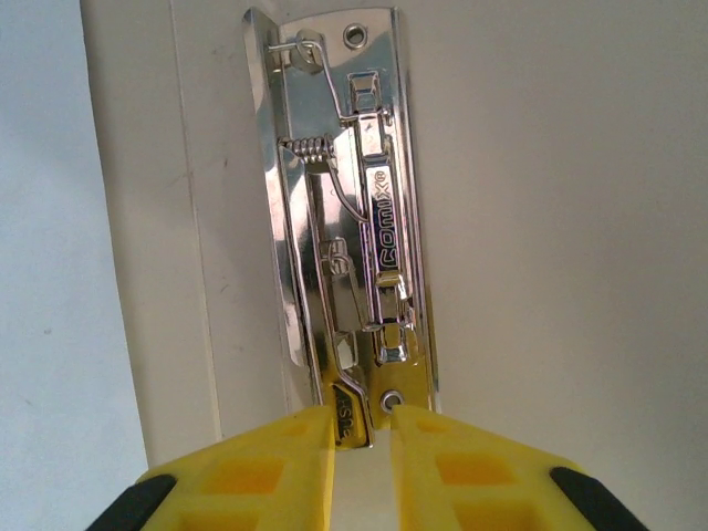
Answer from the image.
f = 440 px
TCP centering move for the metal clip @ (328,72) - 0.008m left, 0.068m up
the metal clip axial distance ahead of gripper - 0.045m
